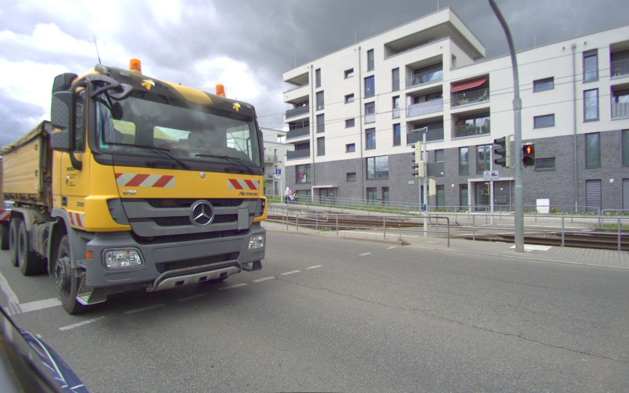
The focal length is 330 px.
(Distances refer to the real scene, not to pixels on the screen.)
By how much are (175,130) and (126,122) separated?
0.82 m

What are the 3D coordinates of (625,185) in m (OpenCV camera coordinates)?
(22.22, -0.68, 22.96)

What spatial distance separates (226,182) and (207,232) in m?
0.77

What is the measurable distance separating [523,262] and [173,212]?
7.52 metres

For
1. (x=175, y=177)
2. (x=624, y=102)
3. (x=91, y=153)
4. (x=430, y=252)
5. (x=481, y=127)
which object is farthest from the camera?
(x=481, y=127)

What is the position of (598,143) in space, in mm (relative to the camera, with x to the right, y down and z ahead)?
(21220, -3718, 24010)

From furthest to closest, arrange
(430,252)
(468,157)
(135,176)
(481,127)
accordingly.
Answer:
(468,157) > (481,127) > (430,252) > (135,176)

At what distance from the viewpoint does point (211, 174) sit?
4593mm

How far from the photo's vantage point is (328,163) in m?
40.9

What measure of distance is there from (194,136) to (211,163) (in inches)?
49.3

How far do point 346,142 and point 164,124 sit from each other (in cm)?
3415

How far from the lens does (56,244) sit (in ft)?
14.9

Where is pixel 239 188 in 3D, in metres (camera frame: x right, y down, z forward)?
(-1.09, -0.10, 5.09)

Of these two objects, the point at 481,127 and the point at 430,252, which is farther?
the point at 481,127

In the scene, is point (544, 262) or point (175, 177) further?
point (544, 262)

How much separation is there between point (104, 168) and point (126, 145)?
1.99 metres

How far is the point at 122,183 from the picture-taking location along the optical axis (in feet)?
12.5

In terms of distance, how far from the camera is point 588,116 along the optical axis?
2458 centimetres

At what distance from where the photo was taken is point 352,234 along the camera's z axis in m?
13.5

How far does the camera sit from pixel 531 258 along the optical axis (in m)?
7.72

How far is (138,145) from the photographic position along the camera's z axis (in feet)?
18.3

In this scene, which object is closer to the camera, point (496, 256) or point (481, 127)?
point (496, 256)

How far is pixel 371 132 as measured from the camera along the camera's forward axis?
36.9m
